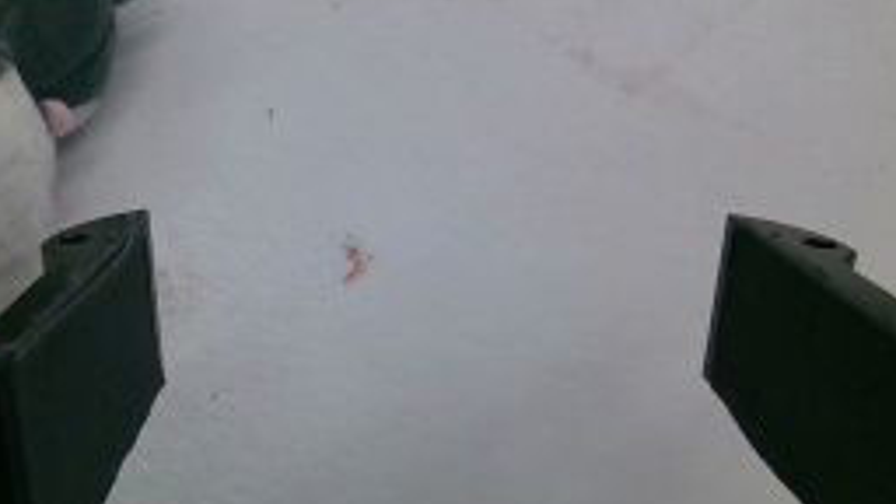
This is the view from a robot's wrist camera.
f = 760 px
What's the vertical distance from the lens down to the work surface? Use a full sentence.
The camera is 14.3 centimeters above the work surface.
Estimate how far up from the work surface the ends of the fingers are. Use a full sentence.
To bring its tips level with the work surface, the hand must descend 4.8 centimeters.
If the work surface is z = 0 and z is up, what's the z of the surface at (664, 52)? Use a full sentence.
Measured up from the work surface, the surface at (664, 52) is at 0.0 centimeters.
